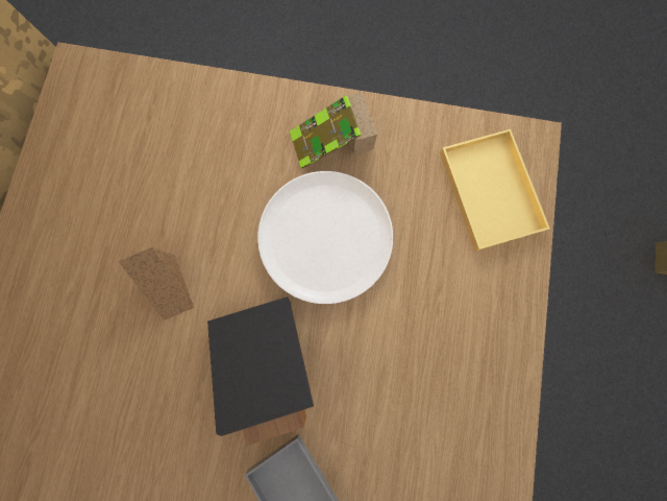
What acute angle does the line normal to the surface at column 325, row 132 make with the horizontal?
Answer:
About 59 degrees
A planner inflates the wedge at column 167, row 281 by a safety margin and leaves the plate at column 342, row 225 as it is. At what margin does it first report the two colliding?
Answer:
About 4.5 in
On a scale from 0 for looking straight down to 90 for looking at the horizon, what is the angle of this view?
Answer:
About 9 degrees
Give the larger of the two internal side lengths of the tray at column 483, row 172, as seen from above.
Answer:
About 6.0 in
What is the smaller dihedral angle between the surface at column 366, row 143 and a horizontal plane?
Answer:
About 90 degrees
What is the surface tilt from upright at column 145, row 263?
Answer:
About 51 degrees
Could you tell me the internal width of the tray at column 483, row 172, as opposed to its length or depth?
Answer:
About 3.9 in
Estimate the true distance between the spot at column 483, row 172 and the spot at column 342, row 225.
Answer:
About 8.9 in
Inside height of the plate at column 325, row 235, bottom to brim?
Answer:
About 0.5 in
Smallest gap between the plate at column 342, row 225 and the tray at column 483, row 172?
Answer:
About 4.2 in
